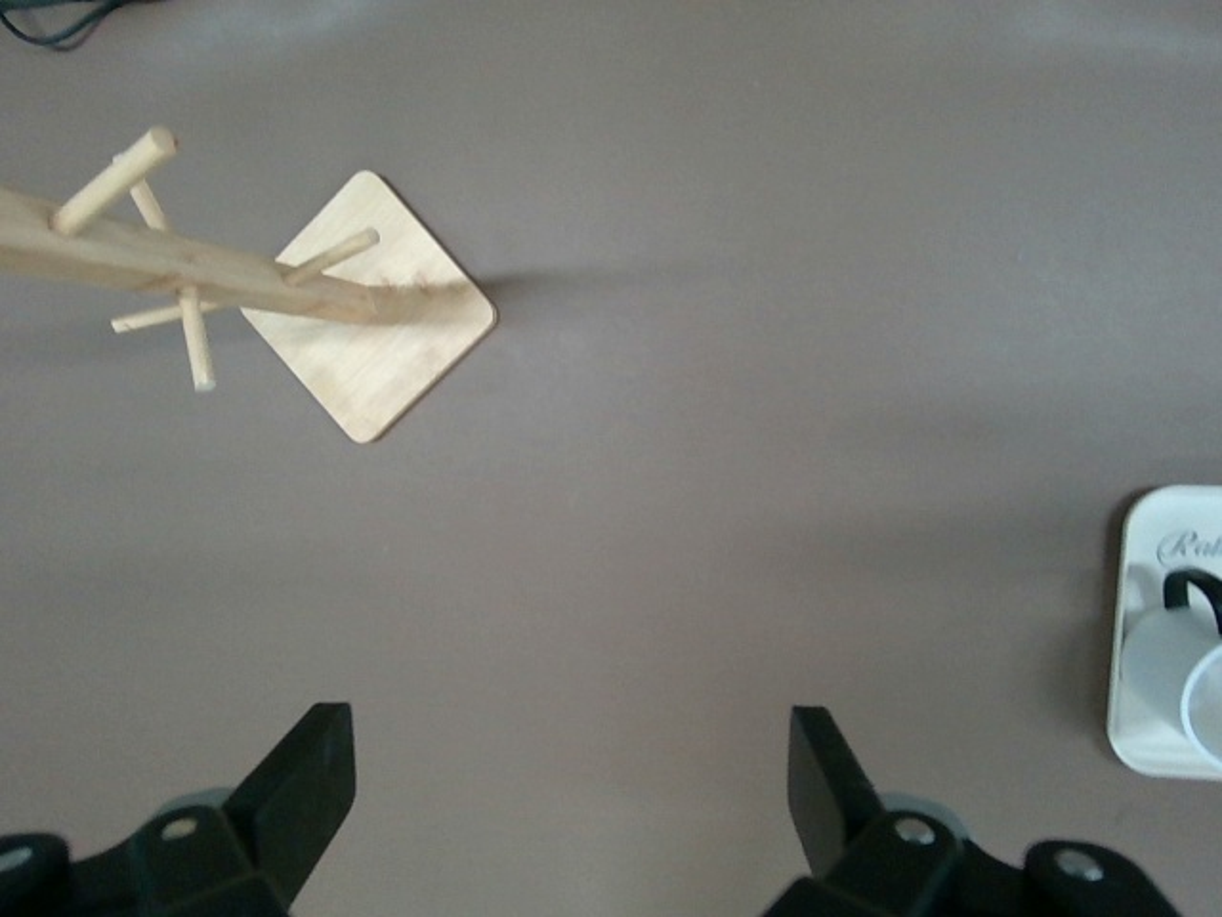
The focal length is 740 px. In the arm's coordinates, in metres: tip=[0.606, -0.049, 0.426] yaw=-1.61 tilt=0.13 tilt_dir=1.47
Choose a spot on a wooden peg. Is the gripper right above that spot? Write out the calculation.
Wooden peg: pixel (155, 148)
Where the gripper would land: (672, 501)
Gap right in the image ≈ -0.167 m
Gap up in the image ≈ 0.172 m
Image right, in the arm's axes = (cos(yaw), sin(yaw)) = (cos(-1.61), sin(-1.61)) = (-0.039, -0.999)
Image up, in the arm's axes = (-sin(yaw), cos(yaw)) = (0.999, -0.039)
Move = gap right × image right + gap up × image up = -0.167 × (-0.039, -0.999) + 0.172 × (0.999, -0.039) = (0.178, 0.160) m
Goal = tip + move = (0.606, -0.049) + (0.178, 0.160) = (0.784, 0.111) m
Length of the move = √(0.178² + 0.160²) = 0.239 m
Lined up (within 0.02 m)? 0.239 ≥ 0.02, so no
